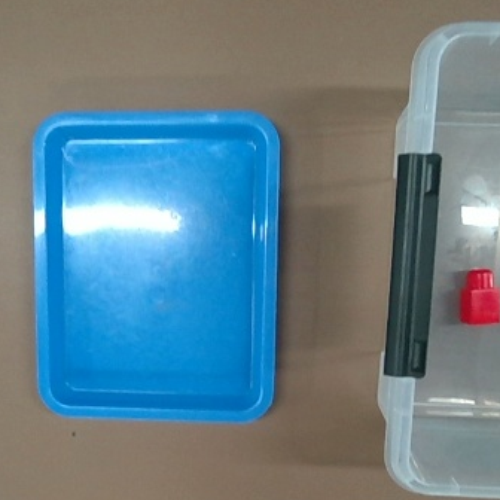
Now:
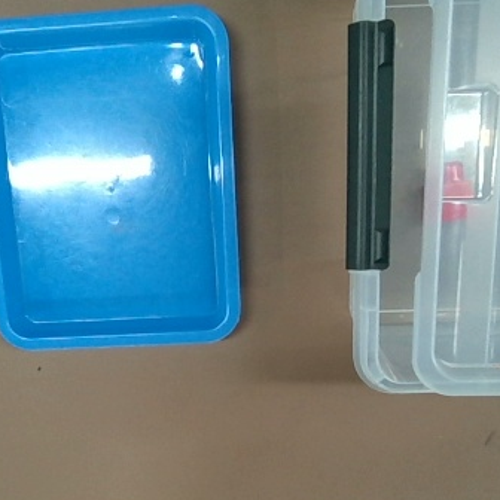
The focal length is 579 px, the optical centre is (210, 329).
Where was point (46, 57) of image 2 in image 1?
[109, 146]
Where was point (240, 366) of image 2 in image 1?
[268, 447]
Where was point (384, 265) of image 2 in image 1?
[420, 374]
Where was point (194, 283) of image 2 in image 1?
[229, 364]
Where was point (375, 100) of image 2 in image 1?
[420, 224]
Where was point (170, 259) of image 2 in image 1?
[208, 340]
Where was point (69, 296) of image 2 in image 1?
[109, 368]
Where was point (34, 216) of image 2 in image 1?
[83, 290]
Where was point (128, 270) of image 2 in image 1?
[168, 347]
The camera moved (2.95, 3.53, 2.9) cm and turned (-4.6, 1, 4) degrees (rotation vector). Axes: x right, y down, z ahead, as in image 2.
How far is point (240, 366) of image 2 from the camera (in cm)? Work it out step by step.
In image 1: (268, 447)
Lens distortion: small
Corrected for the turn = (268, 447) rotated by (4.6, -1, -4) degrees = (264, 395)
Disparity in y = 395 - 366 = 29 px
Pixels from centre = 395 - 329 = 66 px
Depth = (focal length * move down - pixels from centre * move ahead) / disparity = (579 * 3.53 - 66 * 2.9) / 29 = (2043.87 - 191.4) / 29 = 1852.47 / 29 = 63.9 cm
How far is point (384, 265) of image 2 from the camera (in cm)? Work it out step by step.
In image 1: (420, 374)
Lens distortion: small
Corrected for the turn = (420, 374) rotated by (4.6, -1, -4) degrees = (409, 313)
Disparity in y = 313 - 265 = 48 px
Pixels from centre = 313 - 329 = -16 px
Depth = (focal length * move down - pixels from centre * move ahead) / disparity = (579 * 3.53 - (-16) * 2.9) / 48 = (2043.87 - (-46.4)) / 48 = 2090.27 / 48 = 43.5 cm
